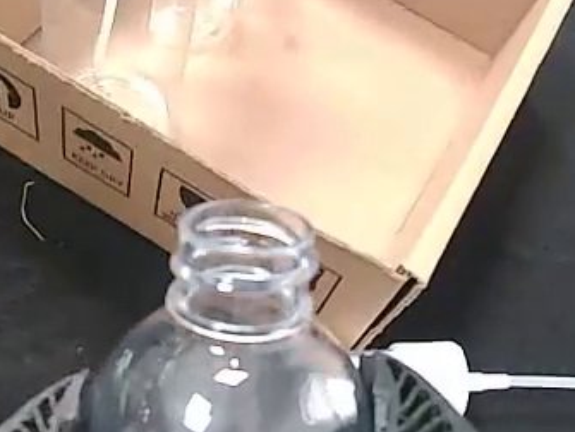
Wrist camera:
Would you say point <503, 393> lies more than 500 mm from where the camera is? no
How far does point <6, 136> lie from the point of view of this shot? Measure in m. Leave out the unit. 0.232
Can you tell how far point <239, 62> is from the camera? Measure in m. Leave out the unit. 0.281
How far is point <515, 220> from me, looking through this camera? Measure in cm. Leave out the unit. 27.5
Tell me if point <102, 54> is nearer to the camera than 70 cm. yes
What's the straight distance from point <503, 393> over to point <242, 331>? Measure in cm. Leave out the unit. 15.3
